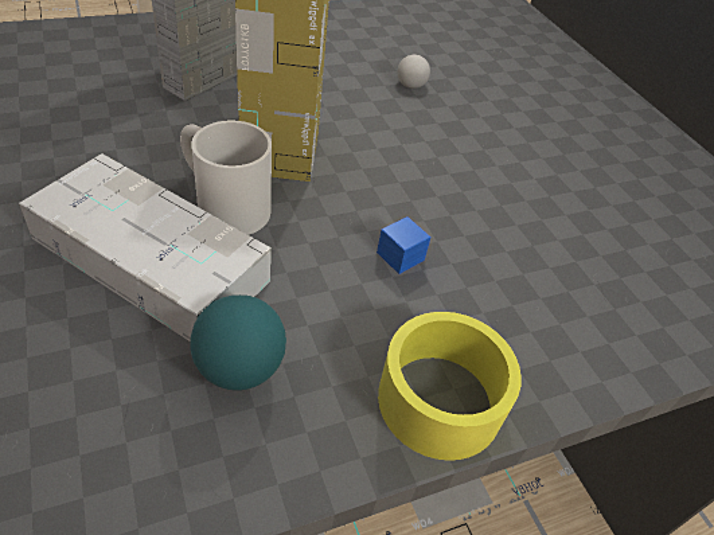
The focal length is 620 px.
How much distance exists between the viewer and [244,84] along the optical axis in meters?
0.534

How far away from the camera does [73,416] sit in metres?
0.418

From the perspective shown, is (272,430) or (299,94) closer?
(272,430)

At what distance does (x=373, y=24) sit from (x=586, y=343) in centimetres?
55.6

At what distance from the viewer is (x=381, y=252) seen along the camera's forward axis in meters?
0.548

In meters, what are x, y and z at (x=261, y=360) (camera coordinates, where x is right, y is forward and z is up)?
(-0.063, 0.409, -0.062)

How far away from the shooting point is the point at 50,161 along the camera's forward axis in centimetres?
58.9

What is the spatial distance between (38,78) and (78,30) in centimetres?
11.8

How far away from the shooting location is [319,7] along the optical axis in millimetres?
480

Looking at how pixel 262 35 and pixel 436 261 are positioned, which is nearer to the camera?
pixel 262 35

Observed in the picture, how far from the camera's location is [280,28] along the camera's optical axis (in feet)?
1.624

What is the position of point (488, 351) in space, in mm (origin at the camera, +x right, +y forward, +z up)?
(96, 451, -61)

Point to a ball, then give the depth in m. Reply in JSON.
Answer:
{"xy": [238, 342], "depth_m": 0.402}

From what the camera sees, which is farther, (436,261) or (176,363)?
(436,261)

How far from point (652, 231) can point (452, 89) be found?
294 mm

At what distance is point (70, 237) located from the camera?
0.474m

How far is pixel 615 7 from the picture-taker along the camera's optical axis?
0.881 metres

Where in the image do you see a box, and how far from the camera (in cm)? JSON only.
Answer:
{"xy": [283, 53], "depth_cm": 51.0}

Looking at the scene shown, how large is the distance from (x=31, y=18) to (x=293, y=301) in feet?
7.117
